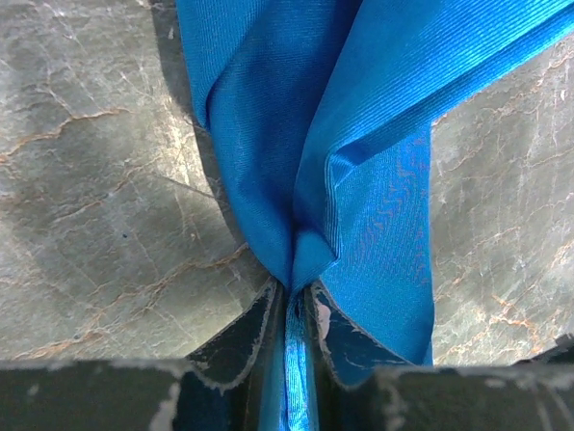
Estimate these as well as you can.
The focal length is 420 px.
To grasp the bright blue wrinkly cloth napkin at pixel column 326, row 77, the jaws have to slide right.
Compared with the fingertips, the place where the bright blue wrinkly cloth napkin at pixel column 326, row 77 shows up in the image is higher.
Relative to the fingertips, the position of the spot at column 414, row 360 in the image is lower.
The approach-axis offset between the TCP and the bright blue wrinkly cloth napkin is 4.0 cm.
